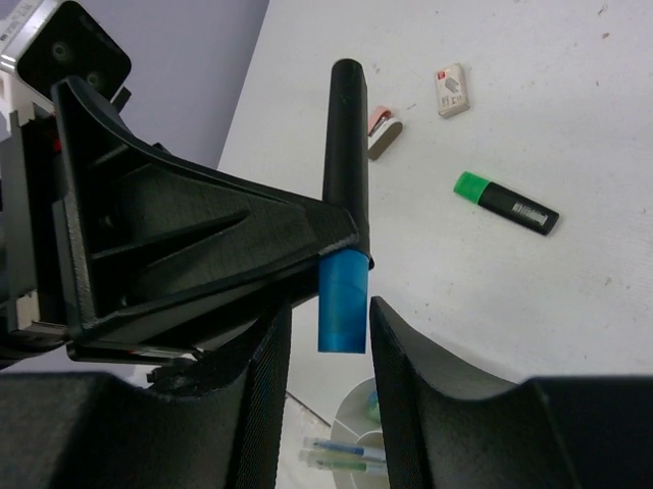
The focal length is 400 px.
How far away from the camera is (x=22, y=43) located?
0.162 metres

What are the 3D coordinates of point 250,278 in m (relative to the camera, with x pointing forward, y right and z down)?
(0.120, -0.025, 0.008)

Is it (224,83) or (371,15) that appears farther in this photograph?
(224,83)

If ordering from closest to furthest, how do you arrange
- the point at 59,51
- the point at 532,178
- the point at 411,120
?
the point at 59,51, the point at 532,178, the point at 411,120

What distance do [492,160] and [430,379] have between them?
0.397m

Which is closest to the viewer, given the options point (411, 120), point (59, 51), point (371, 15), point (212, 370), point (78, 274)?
point (212, 370)

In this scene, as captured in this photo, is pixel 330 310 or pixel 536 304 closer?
pixel 330 310

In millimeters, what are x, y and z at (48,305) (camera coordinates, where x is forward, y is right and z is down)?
(111, -80, 15)

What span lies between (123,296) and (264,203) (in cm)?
5.1

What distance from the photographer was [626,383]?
0.034 m

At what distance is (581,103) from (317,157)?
333 mm

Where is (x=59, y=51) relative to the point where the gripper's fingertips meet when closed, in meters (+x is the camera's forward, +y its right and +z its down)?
(0.022, -0.117, -0.104)

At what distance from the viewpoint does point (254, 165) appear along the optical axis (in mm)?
679

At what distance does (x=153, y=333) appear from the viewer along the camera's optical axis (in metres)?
0.129

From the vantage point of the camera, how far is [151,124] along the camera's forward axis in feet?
2.254

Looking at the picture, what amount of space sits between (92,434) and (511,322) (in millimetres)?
404

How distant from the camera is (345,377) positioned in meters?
0.497

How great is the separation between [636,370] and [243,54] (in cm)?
77.7

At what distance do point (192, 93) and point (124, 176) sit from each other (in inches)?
26.19

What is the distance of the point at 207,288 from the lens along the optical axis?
0.118m

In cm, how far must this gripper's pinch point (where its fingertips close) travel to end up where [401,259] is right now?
33.4

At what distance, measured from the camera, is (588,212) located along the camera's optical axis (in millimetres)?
361

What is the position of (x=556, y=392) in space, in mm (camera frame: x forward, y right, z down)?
(33, 19, 12)

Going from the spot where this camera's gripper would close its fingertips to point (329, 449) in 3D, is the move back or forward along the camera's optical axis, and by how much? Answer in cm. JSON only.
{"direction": "forward", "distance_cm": 16.2}

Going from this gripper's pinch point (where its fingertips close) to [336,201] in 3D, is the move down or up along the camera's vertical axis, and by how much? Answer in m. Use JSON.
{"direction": "up", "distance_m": 0.034}

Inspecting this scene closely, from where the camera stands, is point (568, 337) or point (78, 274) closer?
point (78, 274)

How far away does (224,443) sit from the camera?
6.3 cm
